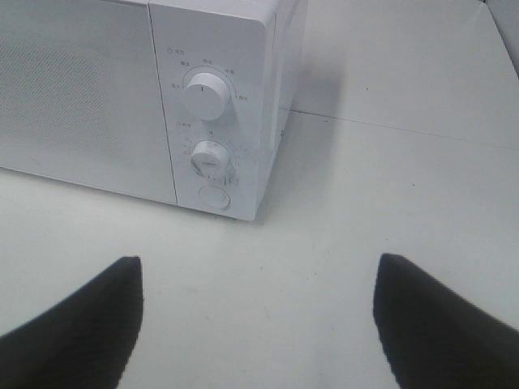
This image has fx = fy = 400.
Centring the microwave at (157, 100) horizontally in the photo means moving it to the right.
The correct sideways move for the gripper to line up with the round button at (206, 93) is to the left.
